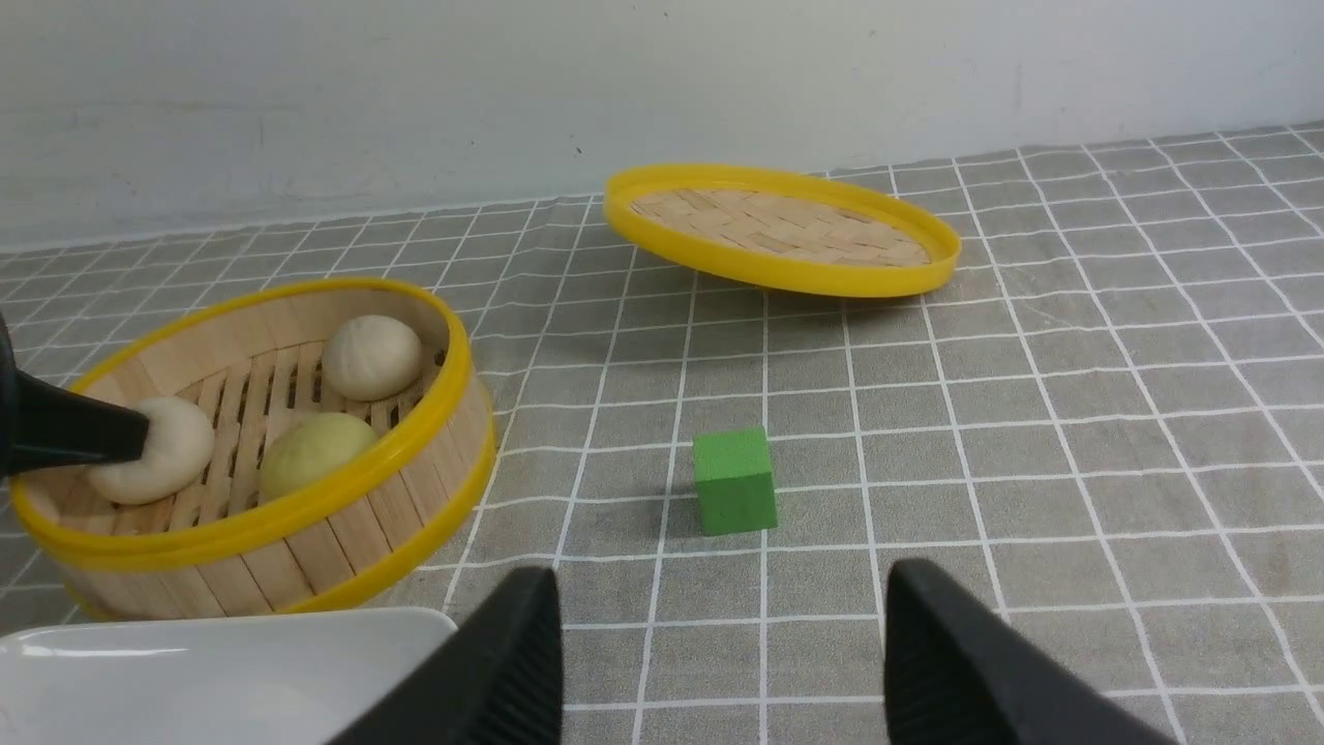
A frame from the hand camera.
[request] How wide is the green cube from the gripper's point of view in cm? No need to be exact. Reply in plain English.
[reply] A grasp on the green cube requires a jaw opening of about 3 centimeters.
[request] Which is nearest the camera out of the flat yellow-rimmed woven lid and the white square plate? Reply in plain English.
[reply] Of the flat yellow-rimmed woven lid and the white square plate, the one in front from the camera's view is the white square plate.
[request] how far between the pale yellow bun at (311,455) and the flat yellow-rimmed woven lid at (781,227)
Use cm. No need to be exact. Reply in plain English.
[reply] A string stretched from the pale yellow bun to the flat yellow-rimmed woven lid would measure 35 centimeters.
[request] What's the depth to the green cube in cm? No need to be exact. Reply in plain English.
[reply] The z-distance from the camera to the green cube is 41 centimeters.
